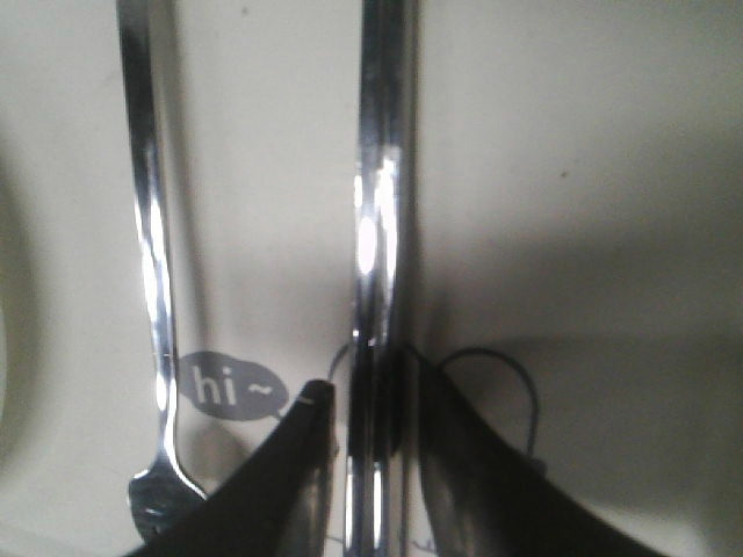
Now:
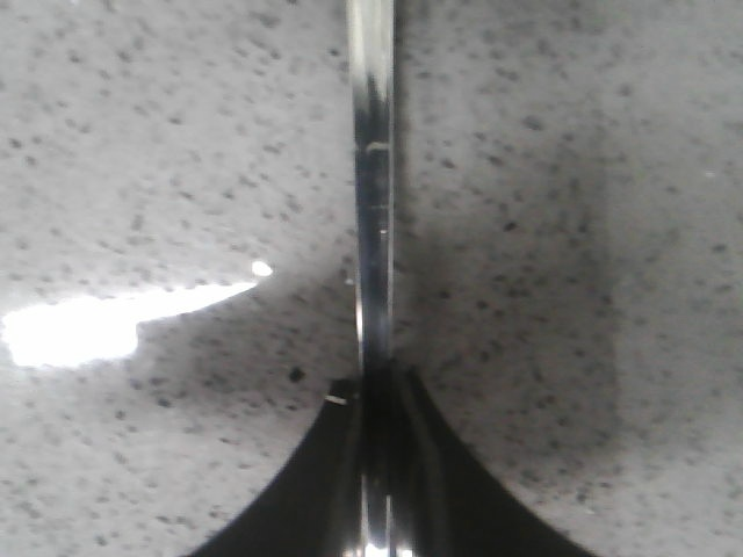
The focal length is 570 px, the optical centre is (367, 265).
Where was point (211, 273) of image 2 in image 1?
out of view
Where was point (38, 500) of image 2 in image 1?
out of view
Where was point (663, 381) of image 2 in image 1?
out of view
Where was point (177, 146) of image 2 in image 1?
out of view
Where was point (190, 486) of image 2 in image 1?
out of view
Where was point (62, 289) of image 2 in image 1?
out of view
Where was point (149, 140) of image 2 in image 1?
out of view
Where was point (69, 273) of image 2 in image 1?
out of view
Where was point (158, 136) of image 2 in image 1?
out of view
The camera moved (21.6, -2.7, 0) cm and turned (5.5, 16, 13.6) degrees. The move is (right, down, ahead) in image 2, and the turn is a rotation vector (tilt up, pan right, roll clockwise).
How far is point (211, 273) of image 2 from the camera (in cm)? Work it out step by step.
Match in image 1: out of view, so can't triangulate
Depth by eye ≈ 11.8 cm
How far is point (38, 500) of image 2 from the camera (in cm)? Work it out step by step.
Match in image 1: out of view, so can't triangulate
Depth by eye ≈ 12.7 cm
